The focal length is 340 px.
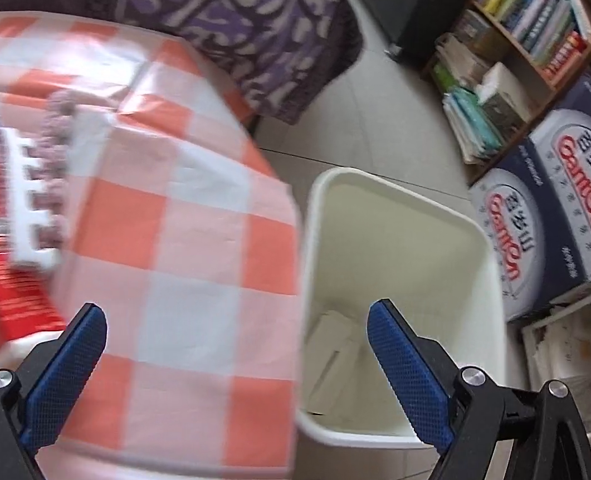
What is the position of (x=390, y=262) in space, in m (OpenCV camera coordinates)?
(0.111, 0.027, 0.391)

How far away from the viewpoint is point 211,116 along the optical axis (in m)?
0.298

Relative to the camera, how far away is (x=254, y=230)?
0.790 feet

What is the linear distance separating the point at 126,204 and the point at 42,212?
0.063 m

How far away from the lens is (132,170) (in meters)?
0.219

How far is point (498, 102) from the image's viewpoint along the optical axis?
71.5cm

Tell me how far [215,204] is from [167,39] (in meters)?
0.238

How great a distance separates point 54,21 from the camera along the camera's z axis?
266 mm

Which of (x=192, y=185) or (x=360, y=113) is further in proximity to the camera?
(x=360, y=113)

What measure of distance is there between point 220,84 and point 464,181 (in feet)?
2.389

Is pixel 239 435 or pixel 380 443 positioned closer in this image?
pixel 239 435

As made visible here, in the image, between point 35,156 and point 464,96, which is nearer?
point 35,156

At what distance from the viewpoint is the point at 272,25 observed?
14.12 inches

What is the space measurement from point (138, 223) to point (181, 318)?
0.227 ft

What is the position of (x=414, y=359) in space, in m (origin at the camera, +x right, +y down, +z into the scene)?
(0.034, 0.033, 0.087)

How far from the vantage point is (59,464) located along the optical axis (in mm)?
126

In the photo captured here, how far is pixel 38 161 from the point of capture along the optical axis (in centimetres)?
18.1
